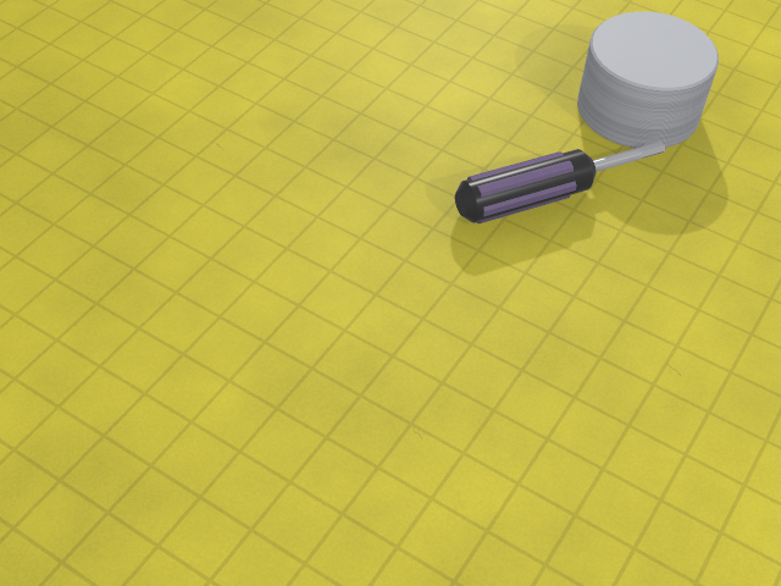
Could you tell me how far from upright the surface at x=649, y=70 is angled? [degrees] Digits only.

90

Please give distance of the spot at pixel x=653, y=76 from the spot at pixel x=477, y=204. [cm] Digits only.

8.1

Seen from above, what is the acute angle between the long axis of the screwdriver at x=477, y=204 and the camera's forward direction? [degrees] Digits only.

64

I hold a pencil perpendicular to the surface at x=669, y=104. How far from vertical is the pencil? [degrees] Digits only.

90

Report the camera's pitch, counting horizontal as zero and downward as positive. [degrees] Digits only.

50

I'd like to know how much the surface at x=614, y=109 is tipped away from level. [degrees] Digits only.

90

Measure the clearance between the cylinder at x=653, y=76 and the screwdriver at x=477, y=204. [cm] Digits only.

0.5

